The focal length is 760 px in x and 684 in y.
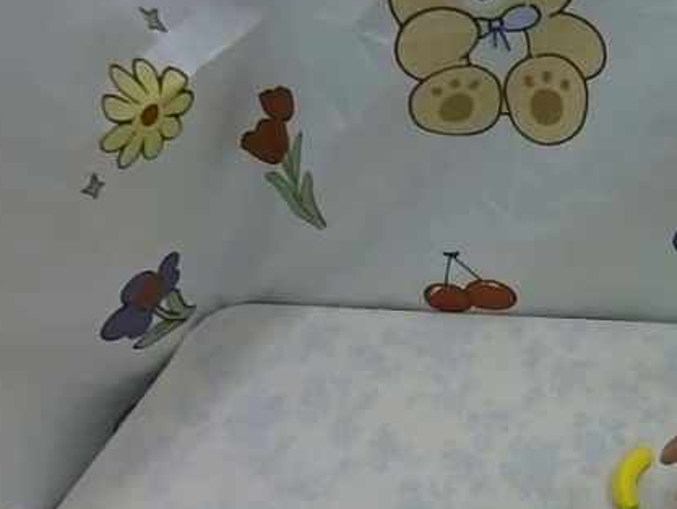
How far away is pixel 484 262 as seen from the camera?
2.472 ft

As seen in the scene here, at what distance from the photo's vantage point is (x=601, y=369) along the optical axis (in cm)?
69.0

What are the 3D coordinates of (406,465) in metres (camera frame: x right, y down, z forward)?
(0.052, 0.196, 0.648)

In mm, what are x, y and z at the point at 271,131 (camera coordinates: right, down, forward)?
(-55, -123, 759)

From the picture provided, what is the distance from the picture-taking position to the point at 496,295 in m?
0.770

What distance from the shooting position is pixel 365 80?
0.664 metres

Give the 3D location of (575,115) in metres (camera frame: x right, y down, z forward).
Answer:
(0.189, -0.131, 0.620)

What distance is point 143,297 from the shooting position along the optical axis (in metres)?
0.748

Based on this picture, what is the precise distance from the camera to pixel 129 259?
0.698 meters

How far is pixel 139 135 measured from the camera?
62.0 centimetres

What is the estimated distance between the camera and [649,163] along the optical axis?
24.18 inches

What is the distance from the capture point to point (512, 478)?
0.611 m
